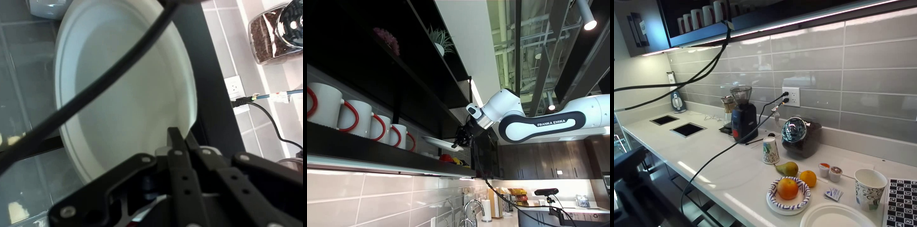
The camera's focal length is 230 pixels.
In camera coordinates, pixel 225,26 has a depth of 0.77 m.
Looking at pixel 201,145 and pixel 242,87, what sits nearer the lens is pixel 201,145.
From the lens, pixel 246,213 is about 0.08 m away.
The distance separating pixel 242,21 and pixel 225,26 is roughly 0.08 m.
